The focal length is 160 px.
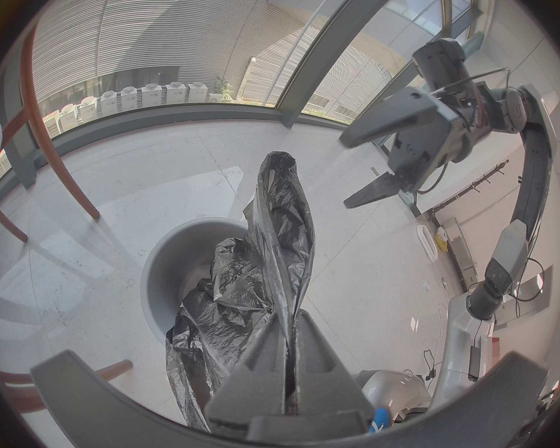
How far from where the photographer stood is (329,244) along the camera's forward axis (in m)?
0.731

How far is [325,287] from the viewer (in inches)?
23.87

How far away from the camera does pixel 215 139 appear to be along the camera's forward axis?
29.00 inches

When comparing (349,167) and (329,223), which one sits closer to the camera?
(329,223)

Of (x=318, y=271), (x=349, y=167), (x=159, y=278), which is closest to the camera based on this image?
(x=159, y=278)

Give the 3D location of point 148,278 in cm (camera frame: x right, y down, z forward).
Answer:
(-17.8, 7.2, 17.6)

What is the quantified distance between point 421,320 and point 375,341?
2.048 feet

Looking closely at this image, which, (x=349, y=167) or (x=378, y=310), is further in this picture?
(x=349, y=167)

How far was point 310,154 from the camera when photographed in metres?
1.063

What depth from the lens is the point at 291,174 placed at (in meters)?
0.142

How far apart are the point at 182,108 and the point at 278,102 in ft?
2.145

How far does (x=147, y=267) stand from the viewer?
7.17 inches

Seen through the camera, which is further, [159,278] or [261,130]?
[261,130]

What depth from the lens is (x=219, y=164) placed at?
0.666m

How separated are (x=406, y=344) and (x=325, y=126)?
6.462ft

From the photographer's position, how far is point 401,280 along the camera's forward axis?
88.3cm

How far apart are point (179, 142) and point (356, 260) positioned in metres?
1.019

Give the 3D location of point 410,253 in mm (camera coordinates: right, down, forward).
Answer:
(1109, 247, 1127)

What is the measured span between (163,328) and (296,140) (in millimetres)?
1204

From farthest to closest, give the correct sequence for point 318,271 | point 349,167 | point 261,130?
1. point 349,167
2. point 261,130
3. point 318,271

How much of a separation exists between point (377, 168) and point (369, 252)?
134.4cm

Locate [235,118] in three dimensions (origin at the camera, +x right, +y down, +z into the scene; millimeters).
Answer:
(-279, -649, 883)

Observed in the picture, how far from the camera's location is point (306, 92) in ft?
2.817
